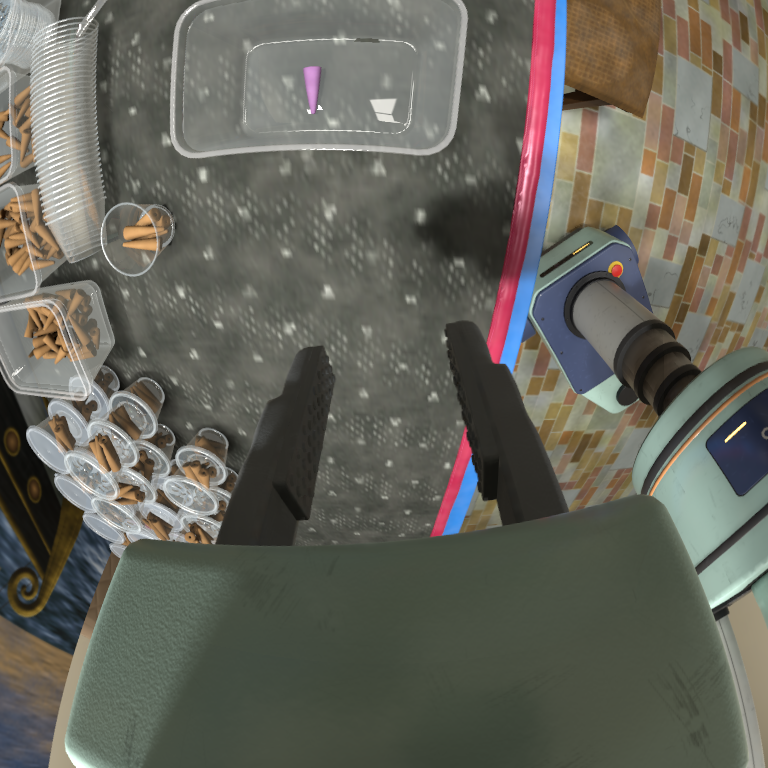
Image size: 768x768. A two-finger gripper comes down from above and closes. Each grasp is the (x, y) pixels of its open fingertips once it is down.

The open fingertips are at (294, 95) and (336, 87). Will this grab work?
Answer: Yes

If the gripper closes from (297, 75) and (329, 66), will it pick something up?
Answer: Yes

